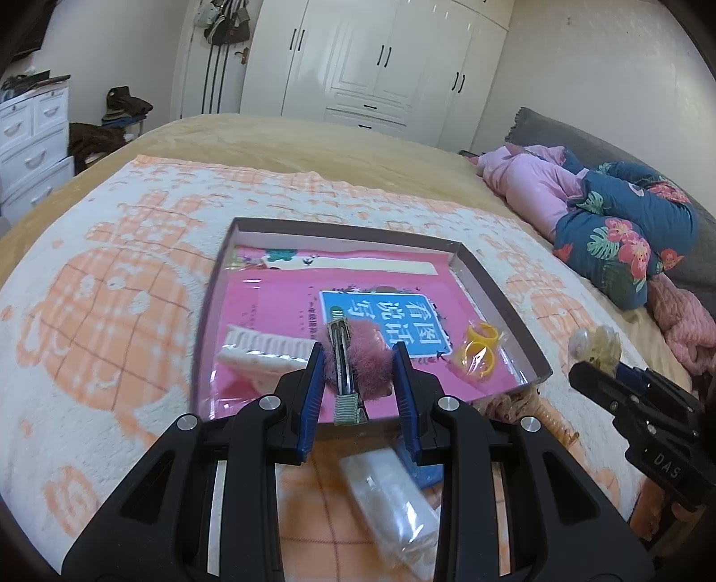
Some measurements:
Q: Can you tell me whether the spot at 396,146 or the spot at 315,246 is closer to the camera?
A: the spot at 315,246
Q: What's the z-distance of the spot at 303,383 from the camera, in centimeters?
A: 9.0 centimetres
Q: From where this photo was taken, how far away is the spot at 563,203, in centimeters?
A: 67.5 centimetres
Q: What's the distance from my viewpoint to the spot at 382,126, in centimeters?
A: 234.4 centimetres
